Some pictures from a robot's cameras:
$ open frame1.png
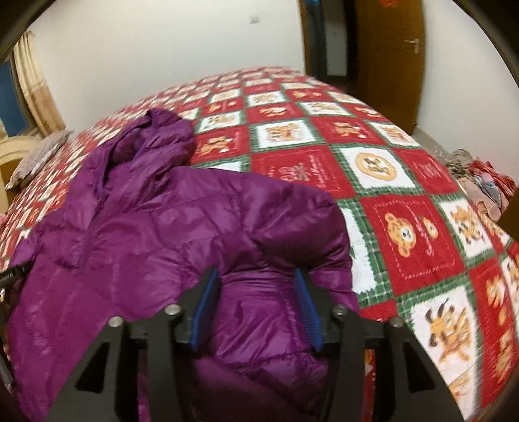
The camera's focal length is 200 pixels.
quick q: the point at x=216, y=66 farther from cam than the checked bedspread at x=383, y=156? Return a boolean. true
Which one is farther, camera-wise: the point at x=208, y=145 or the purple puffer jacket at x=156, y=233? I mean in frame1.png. the point at x=208, y=145
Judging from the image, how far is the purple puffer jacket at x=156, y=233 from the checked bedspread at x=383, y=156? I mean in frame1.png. 258mm
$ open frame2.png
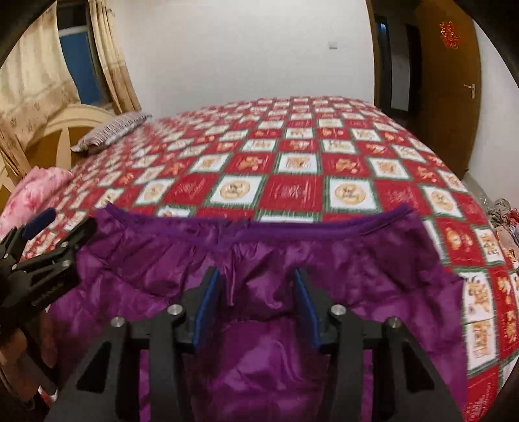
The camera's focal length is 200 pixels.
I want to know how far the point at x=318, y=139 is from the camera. 448mm
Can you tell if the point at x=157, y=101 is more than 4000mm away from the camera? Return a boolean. false
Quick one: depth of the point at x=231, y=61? 1475mm
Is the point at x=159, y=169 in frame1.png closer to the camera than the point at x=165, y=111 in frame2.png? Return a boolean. true
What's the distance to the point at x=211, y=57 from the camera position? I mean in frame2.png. 1444mm
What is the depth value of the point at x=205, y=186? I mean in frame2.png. 355mm
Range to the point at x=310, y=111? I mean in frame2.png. 674mm
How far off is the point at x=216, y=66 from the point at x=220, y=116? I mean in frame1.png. 1652mm
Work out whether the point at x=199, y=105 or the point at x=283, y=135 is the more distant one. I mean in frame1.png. the point at x=199, y=105
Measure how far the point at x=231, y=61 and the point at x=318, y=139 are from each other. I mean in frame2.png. 1756mm
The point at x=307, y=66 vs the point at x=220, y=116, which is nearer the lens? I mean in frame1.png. the point at x=220, y=116
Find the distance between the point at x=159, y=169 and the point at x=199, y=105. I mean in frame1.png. 331mm
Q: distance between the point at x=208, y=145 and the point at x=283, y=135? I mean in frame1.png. 104mm
